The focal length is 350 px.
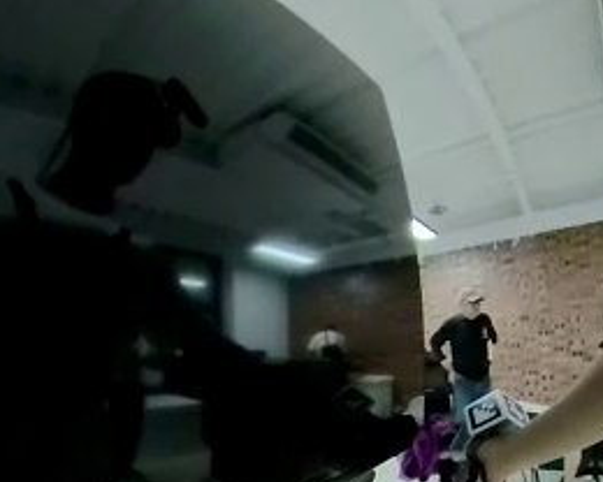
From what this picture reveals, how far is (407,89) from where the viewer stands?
243.0 cm

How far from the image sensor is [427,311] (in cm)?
429.2

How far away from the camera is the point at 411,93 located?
97.24 inches

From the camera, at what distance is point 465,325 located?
8.975ft

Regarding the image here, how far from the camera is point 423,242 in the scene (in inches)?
173.04

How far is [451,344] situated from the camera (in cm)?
281.2

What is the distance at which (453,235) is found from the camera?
4328 millimetres

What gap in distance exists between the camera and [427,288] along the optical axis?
4.36 m
